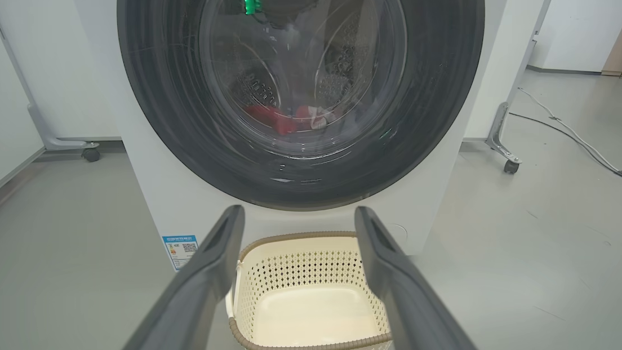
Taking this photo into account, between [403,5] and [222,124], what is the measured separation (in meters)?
0.302

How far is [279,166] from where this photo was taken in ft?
1.430

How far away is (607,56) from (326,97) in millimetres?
3516

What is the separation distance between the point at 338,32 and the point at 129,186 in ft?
2.679

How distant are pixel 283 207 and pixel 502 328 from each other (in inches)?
19.36

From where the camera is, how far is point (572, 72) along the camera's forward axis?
8.467 feet

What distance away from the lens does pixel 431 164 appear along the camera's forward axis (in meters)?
0.501

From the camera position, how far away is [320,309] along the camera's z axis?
54.7 cm

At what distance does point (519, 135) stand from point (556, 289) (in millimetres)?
961

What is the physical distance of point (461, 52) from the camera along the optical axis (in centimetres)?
35.4

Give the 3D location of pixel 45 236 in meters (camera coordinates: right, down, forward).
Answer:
(-0.700, 0.165, 0.684)

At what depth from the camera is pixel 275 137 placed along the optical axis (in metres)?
0.477

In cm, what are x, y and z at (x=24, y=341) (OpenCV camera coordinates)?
(-53.2, 31.1, 46.8)

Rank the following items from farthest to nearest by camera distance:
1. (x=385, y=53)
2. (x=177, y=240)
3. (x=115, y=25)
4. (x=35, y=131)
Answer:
(x=35, y=131)
(x=177, y=240)
(x=385, y=53)
(x=115, y=25)

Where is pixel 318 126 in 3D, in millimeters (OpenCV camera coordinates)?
(15, -90, 520)

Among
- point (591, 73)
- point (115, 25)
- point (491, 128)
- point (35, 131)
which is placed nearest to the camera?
point (115, 25)

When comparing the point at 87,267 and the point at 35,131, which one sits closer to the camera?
the point at 87,267

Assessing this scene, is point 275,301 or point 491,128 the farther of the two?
point 491,128

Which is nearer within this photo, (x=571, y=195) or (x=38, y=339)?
(x=38, y=339)

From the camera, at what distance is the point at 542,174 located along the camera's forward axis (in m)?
1.033

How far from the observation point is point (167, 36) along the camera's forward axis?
33.5 cm

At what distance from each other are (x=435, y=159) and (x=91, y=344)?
0.708 meters

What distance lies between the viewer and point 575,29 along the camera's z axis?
240.4cm
